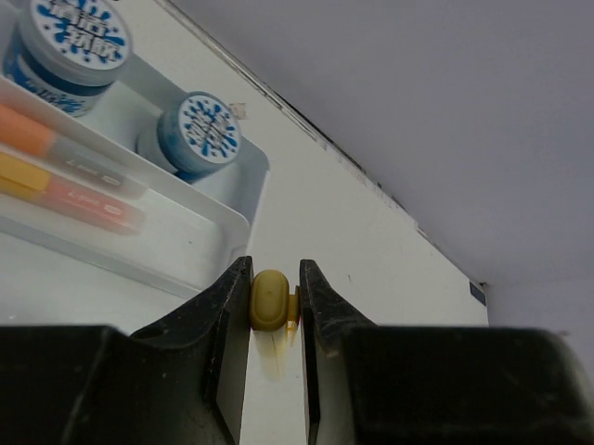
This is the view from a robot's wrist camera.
As far as I can tell, the surface at (110, 185) is 28.1cm from the camera.
The vector from the surface at (69, 88) to the surface at (349, 100) has a length of 35.5cm.
As for the surface at (528, 75) and the surface at (565, 256), the farther away is the surface at (565, 256).
